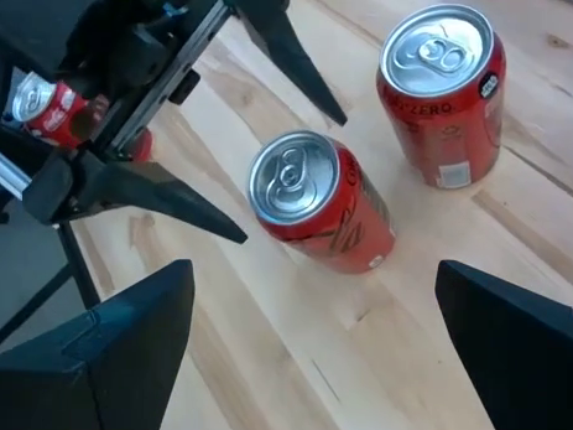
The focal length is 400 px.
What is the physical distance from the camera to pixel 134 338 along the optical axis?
0.072 m

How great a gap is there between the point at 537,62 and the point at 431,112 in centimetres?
16.1

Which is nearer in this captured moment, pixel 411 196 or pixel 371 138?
pixel 411 196

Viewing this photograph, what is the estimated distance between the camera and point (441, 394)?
0.855 ft

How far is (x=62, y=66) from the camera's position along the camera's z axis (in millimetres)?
155

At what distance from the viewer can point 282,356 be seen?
31.4 centimetres

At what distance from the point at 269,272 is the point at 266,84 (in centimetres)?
18.9

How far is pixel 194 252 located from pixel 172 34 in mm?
227

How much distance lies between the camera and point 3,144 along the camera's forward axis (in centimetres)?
48.0

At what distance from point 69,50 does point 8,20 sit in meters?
0.021

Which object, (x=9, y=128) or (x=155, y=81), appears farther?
(x=9, y=128)

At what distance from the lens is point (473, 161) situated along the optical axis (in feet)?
0.828

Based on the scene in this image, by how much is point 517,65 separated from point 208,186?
0.283 meters

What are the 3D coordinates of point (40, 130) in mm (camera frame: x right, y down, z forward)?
(-218, -75, 356)

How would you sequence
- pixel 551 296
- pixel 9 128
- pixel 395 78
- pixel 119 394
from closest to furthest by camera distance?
pixel 119 394 → pixel 395 78 → pixel 551 296 → pixel 9 128

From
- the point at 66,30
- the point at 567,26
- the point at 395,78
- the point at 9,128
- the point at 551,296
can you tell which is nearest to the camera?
the point at 66,30

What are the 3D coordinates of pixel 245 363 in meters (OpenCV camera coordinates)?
(-0.033, 0.120, 0.326)

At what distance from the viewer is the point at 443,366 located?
26.5cm

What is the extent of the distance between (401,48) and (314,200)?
9.2 cm

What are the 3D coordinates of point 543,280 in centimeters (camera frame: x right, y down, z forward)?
(16.4, 4.2, 25.5)

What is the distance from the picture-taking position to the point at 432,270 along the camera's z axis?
0.286m

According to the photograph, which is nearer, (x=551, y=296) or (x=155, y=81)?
(x=155, y=81)

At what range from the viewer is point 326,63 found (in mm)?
381
